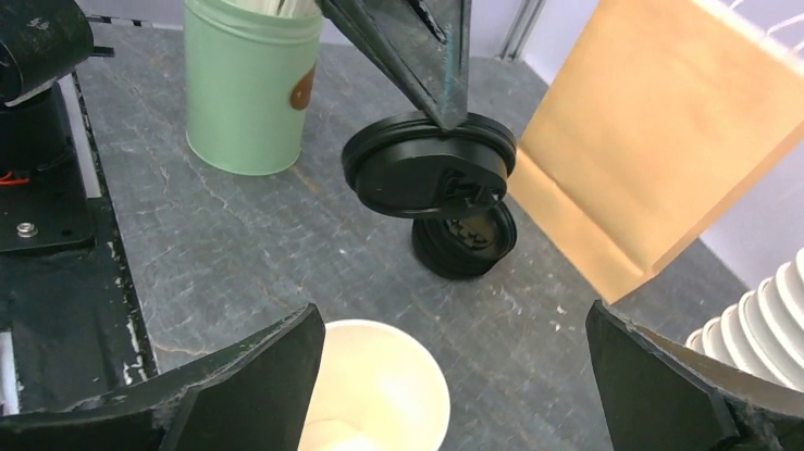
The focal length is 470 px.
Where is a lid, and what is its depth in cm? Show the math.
Position in the image: (431, 173)
Edge pixels: (342, 162), (512, 168)
Size in the image = sqrt((512 - 342)^2 + (168 - 162)^2) = 170 px
Real size ≈ 8.2 cm
Depth = focal length * real size / size in the image = 470 * 8.2 / 170 = 22.7 cm
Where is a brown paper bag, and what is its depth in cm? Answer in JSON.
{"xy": [683, 102], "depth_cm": 41.7}
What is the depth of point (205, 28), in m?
0.35
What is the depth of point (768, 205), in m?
0.66
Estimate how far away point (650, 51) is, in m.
0.42
